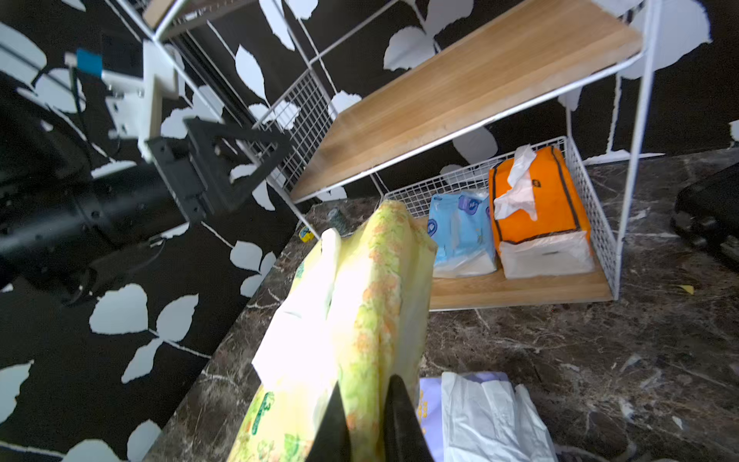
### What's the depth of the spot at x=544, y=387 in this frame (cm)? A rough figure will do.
27 cm

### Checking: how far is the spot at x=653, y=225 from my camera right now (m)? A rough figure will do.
0.31 m

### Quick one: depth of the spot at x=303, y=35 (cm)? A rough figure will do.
47 cm

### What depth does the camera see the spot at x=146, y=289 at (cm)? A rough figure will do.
56 cm

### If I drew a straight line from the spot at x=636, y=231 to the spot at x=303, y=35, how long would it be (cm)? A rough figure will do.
58 cm

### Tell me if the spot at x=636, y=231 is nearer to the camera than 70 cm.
Yep

